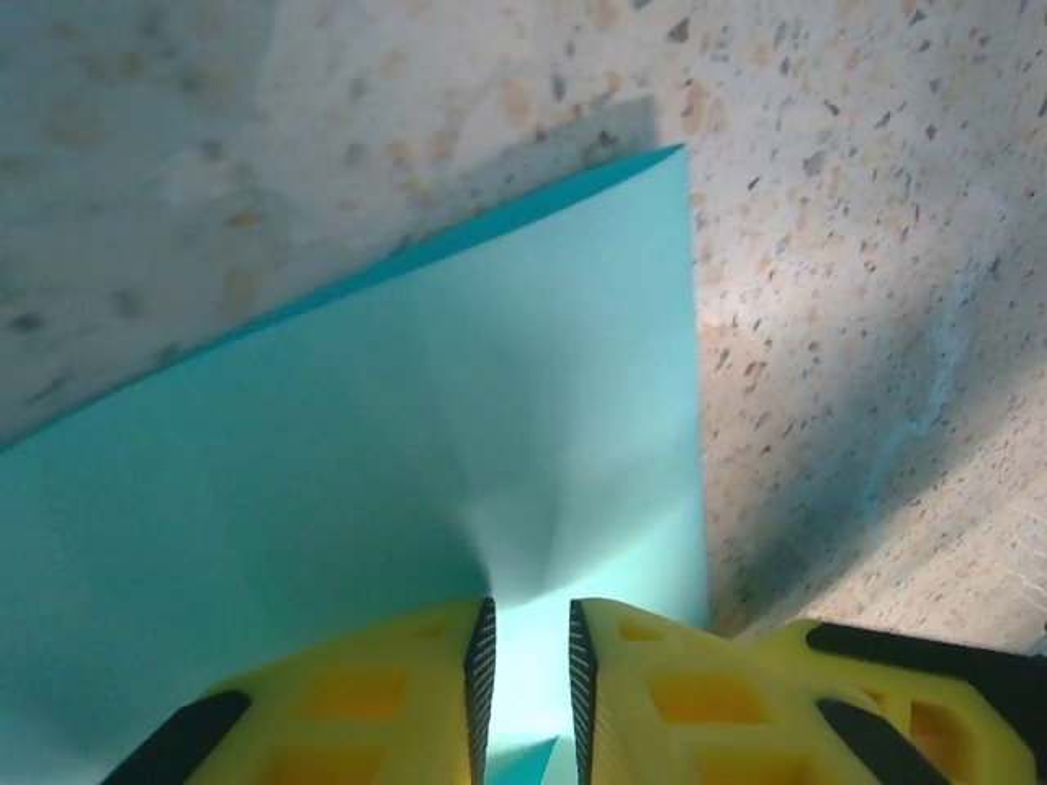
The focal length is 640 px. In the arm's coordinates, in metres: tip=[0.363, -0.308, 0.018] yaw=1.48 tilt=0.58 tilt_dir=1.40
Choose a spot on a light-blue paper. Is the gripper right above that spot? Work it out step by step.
Light-blue paper: at (467, 421)
Where the gripper would land: (522, 613)
Gap right in the picture ≈ -0.007 m
Gap up in the picture ≈ 0.036 m
Picture right, in the arm's axes = (cos(yaw), sin(yaw)) = (cos(1.48), sin(1.48)) = (0.091, 0.996)
Picture up, in the arm's axes = (-sin(yaw), cos(yaw)) = (-0.996, 0.091)
Move = gap right * picture right + gap up * picture up = -0.007 * (0.091, 0.996) + 0.036 * (-0.996, 0.091) = (-0.036, -0.004) m
Target = tip + move = (0.363, -0.308) + (-0.036, -0.004) = (0.327, -0.312) m
Distance to move = sqrt((-0.036)^2 + (-0.004)^2) = 0.036 m
Lined up (within 0.02 m)? 0.036 >= 0.02, so no
